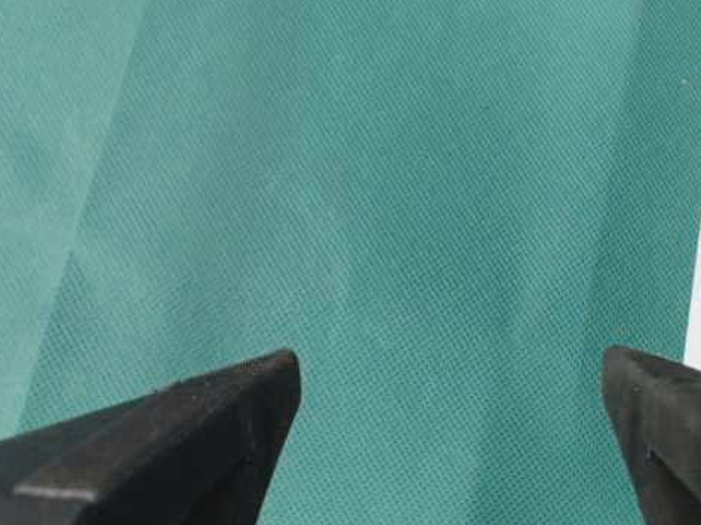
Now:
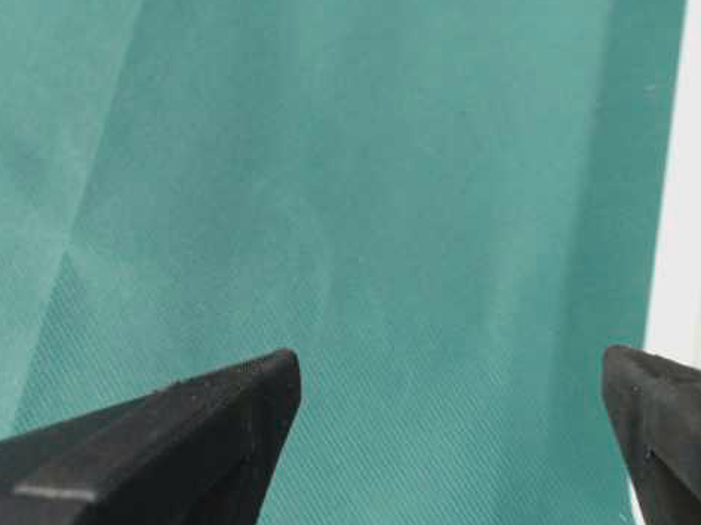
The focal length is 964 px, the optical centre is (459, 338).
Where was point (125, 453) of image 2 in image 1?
on the gripper
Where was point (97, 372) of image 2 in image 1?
[102, 377]
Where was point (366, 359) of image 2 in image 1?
[384, 366]
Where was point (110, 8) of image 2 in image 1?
out of view
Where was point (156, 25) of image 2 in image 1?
[168, 12]
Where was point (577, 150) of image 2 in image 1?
[607, 148]
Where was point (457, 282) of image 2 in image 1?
[480, 286]
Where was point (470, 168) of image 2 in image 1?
[495, 165]
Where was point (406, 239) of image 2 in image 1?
[427, 240]
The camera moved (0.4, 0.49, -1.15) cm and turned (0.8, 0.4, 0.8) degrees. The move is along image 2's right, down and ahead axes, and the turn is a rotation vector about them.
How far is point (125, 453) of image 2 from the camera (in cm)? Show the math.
In image 1: it moves with the camera, so can't triangulate
Depth ≈ 10.0 cm
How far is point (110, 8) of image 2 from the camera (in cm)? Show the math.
In image 1: out of view, so can't triangulate
Depth ≈ 26.0 cm
